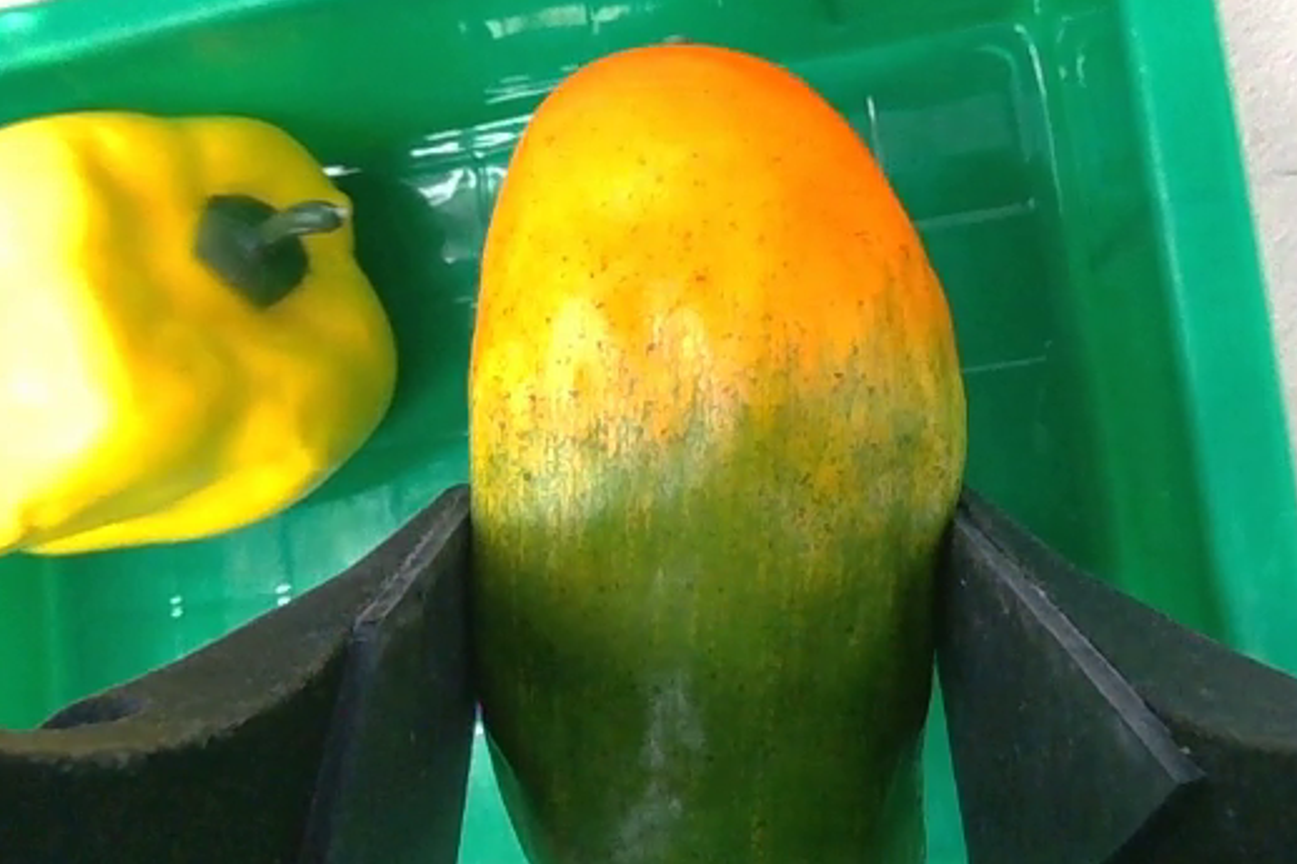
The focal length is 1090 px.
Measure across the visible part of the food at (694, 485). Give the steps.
Real span ≈ 5.5 cm
Edge pixels: (471, 485), (960, 485)
Span in the image = 960 - 471 = 489 px
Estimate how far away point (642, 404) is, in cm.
10.9
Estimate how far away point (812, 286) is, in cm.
11.2
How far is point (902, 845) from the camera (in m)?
0.125
